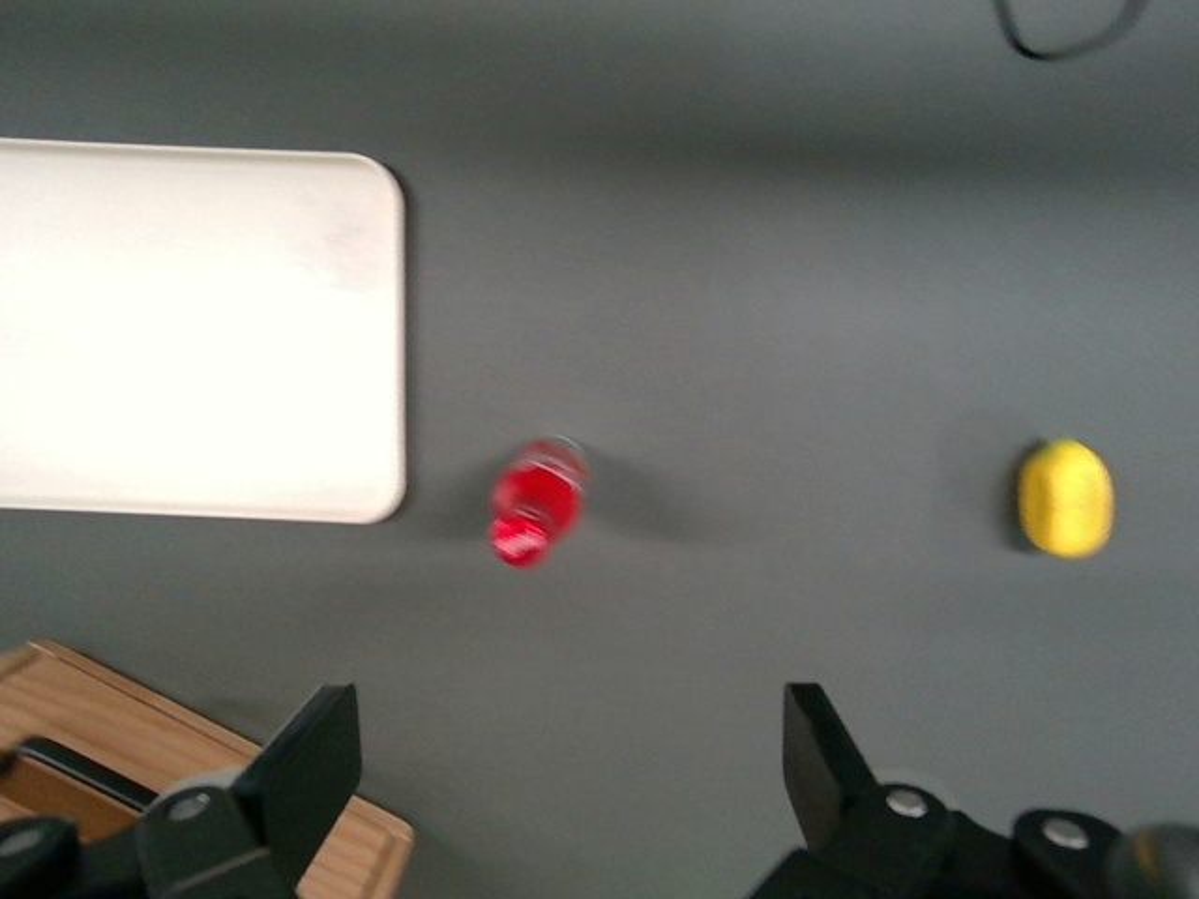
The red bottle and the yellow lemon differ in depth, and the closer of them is the red bottle.
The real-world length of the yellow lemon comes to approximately 85 mm.
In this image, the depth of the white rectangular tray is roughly 533 mm.
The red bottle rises 184 mm from the work surface.
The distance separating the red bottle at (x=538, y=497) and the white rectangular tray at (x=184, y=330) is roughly 323 mm.
